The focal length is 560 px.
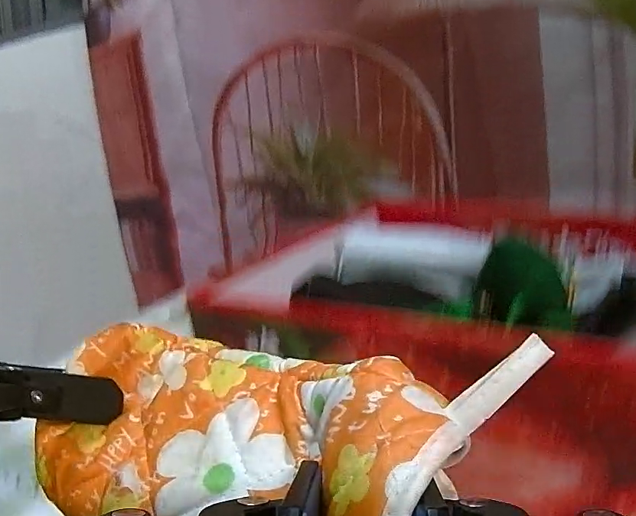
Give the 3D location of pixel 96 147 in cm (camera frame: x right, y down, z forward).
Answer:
(-50.6, -26.2, 122.3)

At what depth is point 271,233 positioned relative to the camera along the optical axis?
2.951 feet

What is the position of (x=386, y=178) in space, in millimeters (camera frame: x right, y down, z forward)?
(87, -104, 733)

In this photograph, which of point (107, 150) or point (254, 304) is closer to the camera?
point (254, 304)

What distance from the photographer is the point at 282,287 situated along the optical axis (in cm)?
41.2

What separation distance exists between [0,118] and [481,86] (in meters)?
1.03

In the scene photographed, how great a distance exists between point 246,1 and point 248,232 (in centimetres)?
37.2

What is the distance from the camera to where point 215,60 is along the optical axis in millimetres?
858

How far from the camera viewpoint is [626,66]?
497 millimetres

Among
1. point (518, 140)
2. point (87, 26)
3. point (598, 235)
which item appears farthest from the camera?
point (87, 26)

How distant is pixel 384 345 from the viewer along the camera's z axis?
266 mm

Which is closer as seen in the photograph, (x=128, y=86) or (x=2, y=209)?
(x=128, y=86)

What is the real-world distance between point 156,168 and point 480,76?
25.38 inches

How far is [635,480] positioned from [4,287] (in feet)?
4.18

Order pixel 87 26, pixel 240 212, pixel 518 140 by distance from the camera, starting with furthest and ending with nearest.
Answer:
pixel 87 26, pixel 240 212, pixel 518 140

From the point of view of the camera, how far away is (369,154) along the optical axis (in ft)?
2.42

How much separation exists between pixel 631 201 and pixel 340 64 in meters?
0.40

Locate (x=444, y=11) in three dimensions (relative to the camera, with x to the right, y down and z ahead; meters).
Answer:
(0.139, -0.289, 0.606)

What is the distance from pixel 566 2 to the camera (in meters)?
0.51

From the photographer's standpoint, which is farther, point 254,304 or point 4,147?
point 4,147

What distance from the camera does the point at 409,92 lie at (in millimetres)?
671

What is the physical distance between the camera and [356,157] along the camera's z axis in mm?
750

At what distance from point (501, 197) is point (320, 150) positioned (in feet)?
0.88
